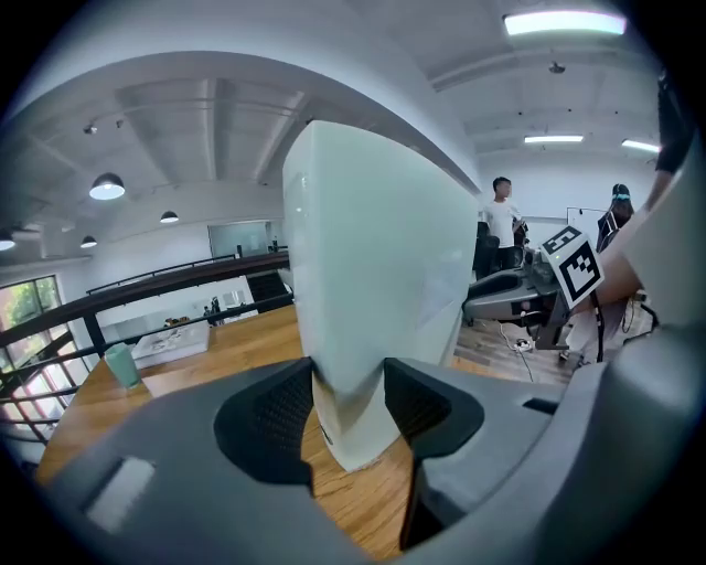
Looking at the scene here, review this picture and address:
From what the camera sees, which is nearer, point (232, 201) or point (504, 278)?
point (504, 278)

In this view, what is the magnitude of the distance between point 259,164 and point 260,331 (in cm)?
608.1

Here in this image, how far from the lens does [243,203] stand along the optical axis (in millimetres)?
5359

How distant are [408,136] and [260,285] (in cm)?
612.2

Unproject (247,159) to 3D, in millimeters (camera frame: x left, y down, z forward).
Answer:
(3080, -3601, 3853)

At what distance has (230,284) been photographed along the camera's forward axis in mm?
5380

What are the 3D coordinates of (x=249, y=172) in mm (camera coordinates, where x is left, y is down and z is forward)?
(3497, -3717, 4660)

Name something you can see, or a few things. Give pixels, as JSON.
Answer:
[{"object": "box", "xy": [376, 265]}]

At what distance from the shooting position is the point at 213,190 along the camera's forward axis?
445.7cm

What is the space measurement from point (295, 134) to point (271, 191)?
3.324 meters

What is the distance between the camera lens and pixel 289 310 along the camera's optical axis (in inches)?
26.82

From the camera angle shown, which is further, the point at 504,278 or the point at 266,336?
the point at 266,336

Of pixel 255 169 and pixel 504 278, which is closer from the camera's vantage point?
pixel 504 278

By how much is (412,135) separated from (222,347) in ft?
7.672

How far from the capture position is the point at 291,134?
314.5 centimetres

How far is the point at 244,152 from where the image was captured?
3479mm

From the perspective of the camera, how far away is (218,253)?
560.3 centimetres

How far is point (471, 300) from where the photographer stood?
7.72 inches
